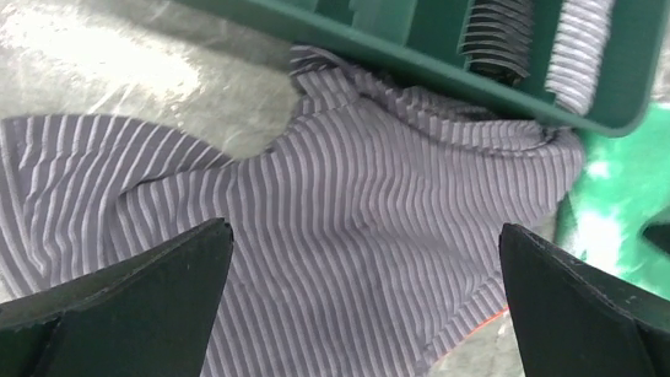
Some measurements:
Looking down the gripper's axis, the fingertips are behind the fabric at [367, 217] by 9 cm.
